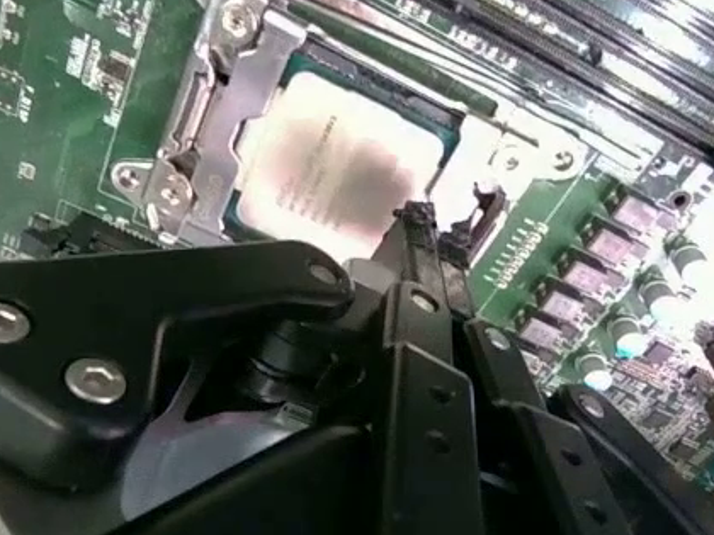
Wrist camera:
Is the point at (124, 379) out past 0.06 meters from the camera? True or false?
true
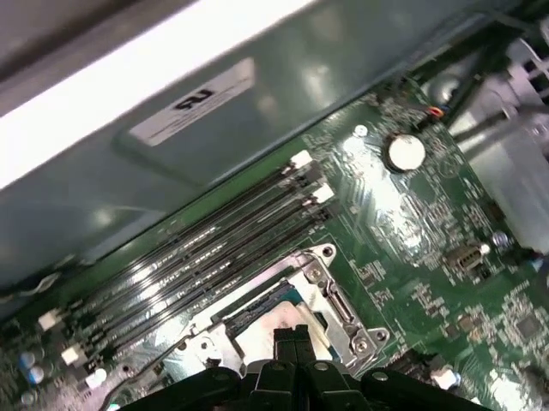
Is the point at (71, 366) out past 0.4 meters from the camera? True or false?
false
